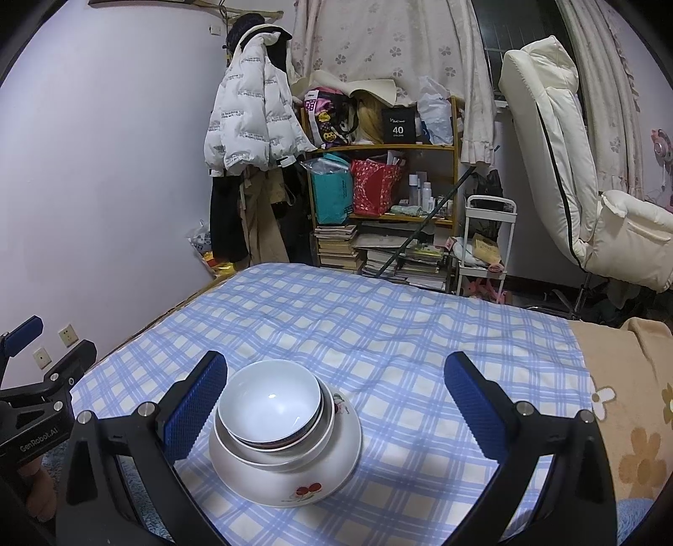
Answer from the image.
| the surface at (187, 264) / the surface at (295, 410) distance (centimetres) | 128.3 |
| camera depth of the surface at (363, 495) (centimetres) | 20.6 |
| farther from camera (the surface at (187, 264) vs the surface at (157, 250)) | surface at (187, 264) |
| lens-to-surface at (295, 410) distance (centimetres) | 26.3 |
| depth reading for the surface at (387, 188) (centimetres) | 108.1 |
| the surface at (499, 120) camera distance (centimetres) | 88.3 |
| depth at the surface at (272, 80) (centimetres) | 90.7 |
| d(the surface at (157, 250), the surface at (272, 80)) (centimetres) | 100.3 |
